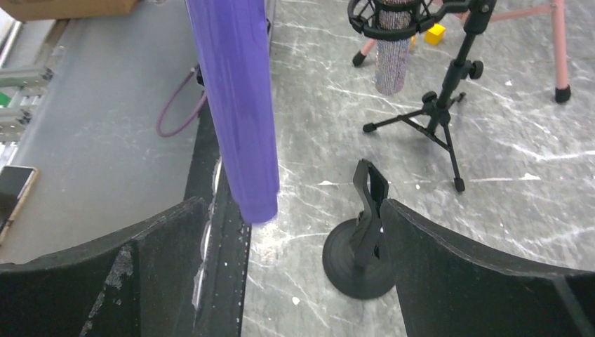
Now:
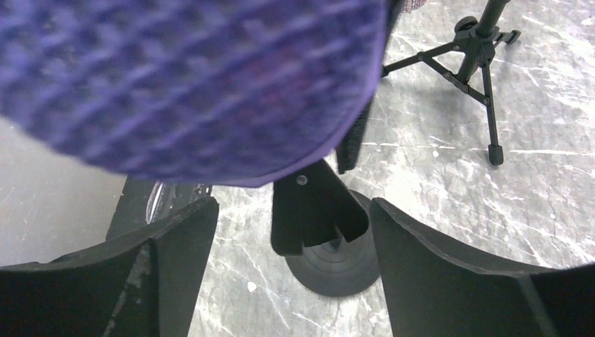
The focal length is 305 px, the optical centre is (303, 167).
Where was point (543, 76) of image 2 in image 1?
[484, 124]
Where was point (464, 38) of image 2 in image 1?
[429, 108]
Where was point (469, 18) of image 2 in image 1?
[431, 92]
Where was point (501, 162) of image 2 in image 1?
[463, 189]
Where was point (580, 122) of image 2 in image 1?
[512, 156]
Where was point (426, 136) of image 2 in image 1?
[409, 174]
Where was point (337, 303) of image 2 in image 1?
[362, 304]
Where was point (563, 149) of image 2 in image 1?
[503, 176]
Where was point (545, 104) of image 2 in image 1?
[488, 144]
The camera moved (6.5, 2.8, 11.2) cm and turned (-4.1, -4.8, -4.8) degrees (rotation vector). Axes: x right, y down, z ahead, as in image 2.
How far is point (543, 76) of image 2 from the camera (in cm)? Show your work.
Same point in image 1: (484, 124)
Lens distortion: small
Without the rotation = (484, 124) rotated by (4.1, 4.8, 4.8) degrees = (527, 116)
Parallax in y = 116 - 76 = 40 px
Pixels from centre = 116 - 167 = -51 px
Depth = (focal length × move down - pixels from centre × move ahead) / parallax = (305 × 2.8 - (-51) × 11.2) / 40 = (854 - (-571.2)) / 40 = 1425.2 / 40 = 35.6 cm
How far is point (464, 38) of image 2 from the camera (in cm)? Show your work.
Same point in image 1: (429, 108)
Lens distortion: small
Without the rotation = (429, 108) rotated by (4.1, 4.8, 4.8) degrees = (468, 95)
Parallax in y = 95 - 38 = 57 px
Pixels from centre = 95 - 167 = -72 px
Depth = (focal length × move down - pixels from centre × move ahead) / parallax = (305 × 2.8 - (-72) × 11.2) / 57 = (854 - (-806.4)) / 57 = 1660.4 / 57 = 29.1 cm
